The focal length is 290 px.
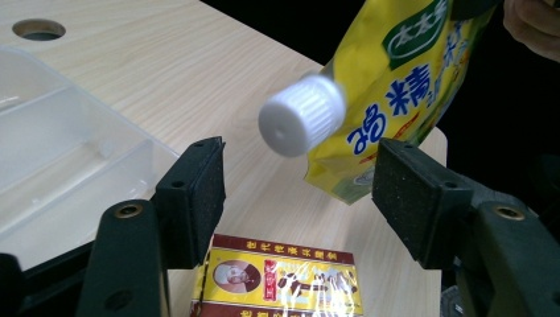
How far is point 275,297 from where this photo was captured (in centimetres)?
19.5

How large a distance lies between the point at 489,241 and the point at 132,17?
48.3 cm

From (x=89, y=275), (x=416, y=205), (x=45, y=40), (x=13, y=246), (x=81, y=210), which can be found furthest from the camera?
(x=45, y=40)

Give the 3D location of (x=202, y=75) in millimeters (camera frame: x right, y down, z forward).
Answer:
(-99, -106, 366)

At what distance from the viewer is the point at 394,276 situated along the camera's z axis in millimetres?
258

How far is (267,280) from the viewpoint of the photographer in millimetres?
200

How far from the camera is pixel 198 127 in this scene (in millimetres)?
307

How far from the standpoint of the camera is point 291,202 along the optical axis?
10.97 inches

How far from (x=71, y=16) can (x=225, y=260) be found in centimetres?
38.4

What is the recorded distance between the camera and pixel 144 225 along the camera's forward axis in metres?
0.067

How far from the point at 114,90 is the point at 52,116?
10.5cm

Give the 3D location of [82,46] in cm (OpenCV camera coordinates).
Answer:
(-23.4, -13.3, 33.7)

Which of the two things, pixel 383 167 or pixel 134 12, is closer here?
pixel 383 167

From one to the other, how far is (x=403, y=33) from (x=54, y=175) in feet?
0.876

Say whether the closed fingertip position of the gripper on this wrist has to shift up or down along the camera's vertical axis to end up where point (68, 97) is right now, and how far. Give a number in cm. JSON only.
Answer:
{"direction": "up", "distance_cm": 5.4}

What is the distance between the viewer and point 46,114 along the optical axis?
206mm

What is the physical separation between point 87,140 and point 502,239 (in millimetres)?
293

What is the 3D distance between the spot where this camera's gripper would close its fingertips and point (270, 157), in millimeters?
196

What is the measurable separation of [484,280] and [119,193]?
0.221m

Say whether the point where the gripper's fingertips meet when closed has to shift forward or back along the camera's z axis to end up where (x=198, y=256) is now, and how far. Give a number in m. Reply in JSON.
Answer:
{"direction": "back", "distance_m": 0.032}

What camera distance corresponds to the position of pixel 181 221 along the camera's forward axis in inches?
2.98

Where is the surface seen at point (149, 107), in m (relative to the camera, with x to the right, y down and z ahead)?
(-0.139, -0.055, 0.305)

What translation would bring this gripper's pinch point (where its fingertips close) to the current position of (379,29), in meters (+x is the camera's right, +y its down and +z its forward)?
(0.038, -0.068, 0.021)

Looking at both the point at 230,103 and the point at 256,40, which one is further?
the point at 256,40

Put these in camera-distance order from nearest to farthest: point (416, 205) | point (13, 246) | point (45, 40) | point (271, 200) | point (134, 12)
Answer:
point (416, 205), point (13, 246), point (271, 200), point (45, 40), point (134, 12)

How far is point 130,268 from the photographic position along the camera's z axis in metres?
0.055

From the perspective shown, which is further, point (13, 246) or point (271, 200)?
point (271, 200)
